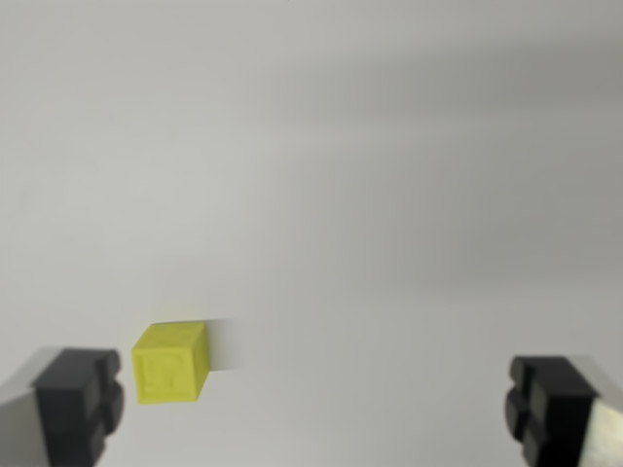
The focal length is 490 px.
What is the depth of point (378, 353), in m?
0.496
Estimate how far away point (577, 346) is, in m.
0.494
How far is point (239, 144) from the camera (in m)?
0.452
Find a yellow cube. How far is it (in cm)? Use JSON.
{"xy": [169, 354], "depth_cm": 44.4}
